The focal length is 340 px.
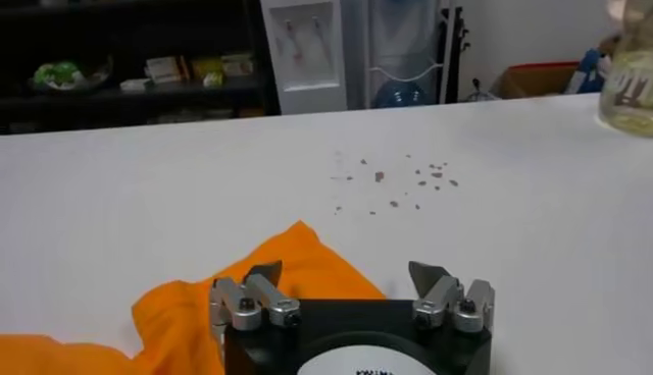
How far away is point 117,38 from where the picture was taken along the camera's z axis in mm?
1673

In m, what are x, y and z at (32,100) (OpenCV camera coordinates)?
(-1.425, -0.423, 1.584)

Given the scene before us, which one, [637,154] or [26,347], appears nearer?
[26,347]

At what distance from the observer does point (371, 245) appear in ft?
0.849

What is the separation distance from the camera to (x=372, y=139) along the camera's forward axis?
38.3 cm

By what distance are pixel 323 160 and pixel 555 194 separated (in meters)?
0.216

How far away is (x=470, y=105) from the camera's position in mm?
425

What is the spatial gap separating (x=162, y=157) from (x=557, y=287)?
406 mm

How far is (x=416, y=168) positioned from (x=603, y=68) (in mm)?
1583

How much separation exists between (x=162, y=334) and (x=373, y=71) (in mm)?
1681

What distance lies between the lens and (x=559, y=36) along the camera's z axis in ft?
5.352

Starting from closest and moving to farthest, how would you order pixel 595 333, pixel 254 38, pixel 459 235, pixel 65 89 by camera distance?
pixel 595 333 < pixel 459 235 < pixel 254 38 < pixel 65 89

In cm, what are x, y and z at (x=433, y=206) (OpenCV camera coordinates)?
(8.8, 1.5, 28.7)

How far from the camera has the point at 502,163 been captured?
324mm

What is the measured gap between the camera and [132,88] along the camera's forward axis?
1.600m

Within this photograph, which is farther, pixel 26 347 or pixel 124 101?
pixel 124 101

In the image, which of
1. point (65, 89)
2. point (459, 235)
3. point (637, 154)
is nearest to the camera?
point (459, 235)

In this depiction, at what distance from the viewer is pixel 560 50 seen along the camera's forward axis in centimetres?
167.3

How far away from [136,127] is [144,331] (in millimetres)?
356

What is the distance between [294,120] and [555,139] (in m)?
0.301

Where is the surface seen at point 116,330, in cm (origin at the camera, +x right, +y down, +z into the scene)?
(-14.2, 9.5, 22.1)

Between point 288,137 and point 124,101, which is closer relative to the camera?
point 288,137

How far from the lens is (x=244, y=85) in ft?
5.076
